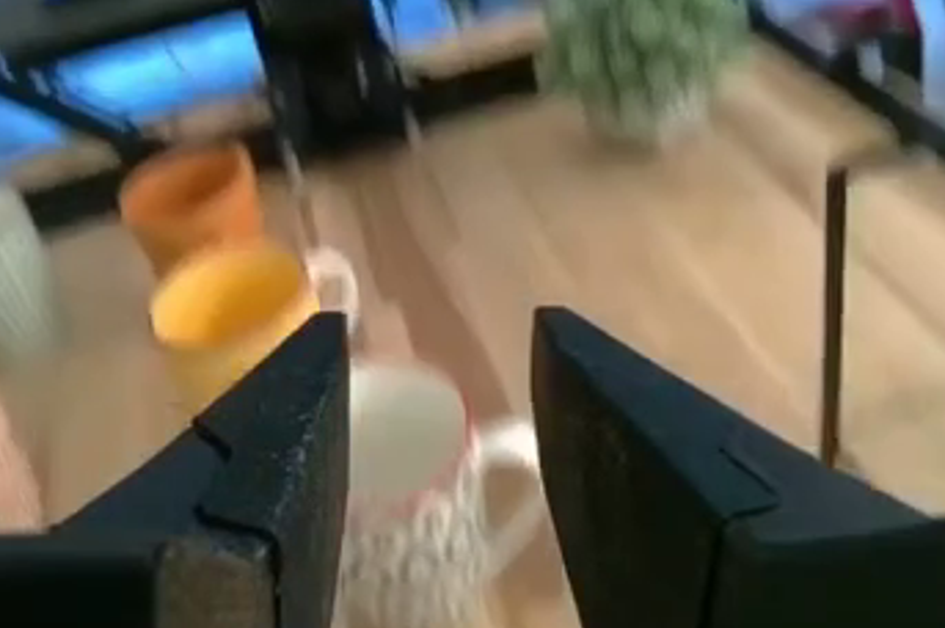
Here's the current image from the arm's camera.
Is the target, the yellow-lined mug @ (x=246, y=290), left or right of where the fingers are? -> left
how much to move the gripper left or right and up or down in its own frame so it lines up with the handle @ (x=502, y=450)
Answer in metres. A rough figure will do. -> 0.05 metres right / 0.16 metres down
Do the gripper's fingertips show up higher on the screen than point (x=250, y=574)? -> yes
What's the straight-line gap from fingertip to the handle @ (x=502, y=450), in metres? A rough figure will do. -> 0.26 metres
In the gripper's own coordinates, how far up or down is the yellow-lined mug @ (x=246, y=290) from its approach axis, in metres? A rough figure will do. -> 0.17 metres down
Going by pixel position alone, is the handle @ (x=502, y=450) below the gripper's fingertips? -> yes
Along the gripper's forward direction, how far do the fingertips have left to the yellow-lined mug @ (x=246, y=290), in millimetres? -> 348 millimetres
